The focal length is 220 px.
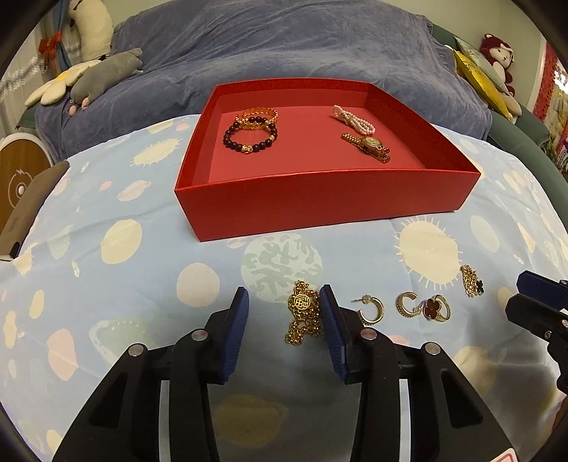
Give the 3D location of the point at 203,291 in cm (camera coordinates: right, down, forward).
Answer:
(-5.0, 3.2, 12.7)

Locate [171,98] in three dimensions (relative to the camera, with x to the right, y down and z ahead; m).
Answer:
(-0.386, -0.475, 0.561)

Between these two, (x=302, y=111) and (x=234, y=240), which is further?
(x=302, y=111)

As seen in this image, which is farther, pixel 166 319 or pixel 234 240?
pixel 234 240

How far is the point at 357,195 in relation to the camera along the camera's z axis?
0.135m

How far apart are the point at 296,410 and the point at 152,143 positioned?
325mm

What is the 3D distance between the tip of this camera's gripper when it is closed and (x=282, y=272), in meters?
0.015

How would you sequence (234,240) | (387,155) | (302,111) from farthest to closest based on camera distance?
(302,111)
(387,155)
(234,240)

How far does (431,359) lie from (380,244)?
3.97 inches

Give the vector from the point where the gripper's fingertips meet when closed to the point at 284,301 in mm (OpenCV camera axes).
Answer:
(0, 2, -5)

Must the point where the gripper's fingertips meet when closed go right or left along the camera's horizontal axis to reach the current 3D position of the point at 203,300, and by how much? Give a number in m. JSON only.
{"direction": "left", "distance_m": 0.049}

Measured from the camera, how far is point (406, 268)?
13.8cm

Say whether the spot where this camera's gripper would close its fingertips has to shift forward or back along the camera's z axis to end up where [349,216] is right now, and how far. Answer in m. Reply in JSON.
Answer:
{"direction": "forward", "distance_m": 0.022}

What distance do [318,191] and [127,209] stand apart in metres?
0.172

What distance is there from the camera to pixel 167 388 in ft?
0.292

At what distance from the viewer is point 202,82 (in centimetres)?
55.1

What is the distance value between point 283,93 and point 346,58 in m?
0.681

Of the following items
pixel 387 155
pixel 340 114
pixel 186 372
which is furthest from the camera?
pixel 340 114

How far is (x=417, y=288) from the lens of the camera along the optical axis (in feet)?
0.420

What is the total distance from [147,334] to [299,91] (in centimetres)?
33.8

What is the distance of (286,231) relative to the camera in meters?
0.153

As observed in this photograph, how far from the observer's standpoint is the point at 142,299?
0.394 ft

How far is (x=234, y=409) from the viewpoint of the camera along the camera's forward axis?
87 mm

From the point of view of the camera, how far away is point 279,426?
8.2cm

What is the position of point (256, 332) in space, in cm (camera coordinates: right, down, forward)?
(-1.6, 5.2, 11.3)

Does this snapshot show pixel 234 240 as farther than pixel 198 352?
Yes

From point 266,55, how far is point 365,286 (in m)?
0.885
